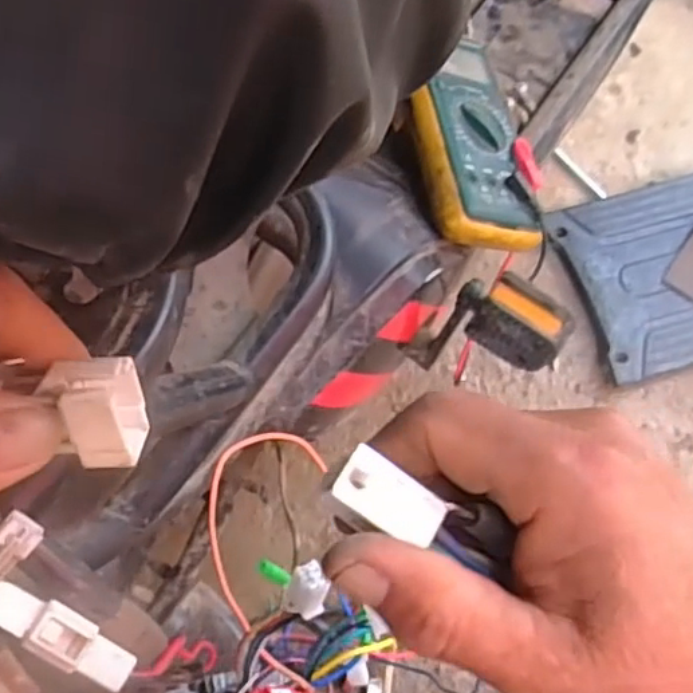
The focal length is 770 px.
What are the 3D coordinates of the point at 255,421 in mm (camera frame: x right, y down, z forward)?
(-49, 41, 408)

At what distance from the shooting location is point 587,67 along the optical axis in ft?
2.248

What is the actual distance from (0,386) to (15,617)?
58mm

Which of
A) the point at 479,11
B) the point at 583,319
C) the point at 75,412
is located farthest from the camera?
the point at 583,319

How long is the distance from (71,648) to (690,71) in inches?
42.74

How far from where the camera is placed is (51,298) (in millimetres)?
249

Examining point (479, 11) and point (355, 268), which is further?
point (479, 11)

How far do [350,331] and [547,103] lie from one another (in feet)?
0.997

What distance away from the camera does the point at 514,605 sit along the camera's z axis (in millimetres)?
194

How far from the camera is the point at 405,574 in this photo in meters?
0.190

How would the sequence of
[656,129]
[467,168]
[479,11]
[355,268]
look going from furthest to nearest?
[656,129]
[479,11]
[467,168]
[355,268]

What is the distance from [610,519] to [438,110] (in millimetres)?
430

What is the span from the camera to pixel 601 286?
898 millimetres

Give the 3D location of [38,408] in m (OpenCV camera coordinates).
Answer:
(-0.074, 0.015, 0.178)

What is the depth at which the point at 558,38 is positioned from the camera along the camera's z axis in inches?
28.05

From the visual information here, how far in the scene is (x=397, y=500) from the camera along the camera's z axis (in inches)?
7.90

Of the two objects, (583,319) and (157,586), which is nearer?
(157,586)

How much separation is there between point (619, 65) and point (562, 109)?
44.5cm

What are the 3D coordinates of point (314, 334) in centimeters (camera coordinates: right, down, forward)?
(-1.8, -0.6, 42.2)

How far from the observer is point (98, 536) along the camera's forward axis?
0.305 meters

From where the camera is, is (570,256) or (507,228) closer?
(507,228)

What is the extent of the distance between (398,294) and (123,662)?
1.133 feet

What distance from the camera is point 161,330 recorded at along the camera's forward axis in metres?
0.253
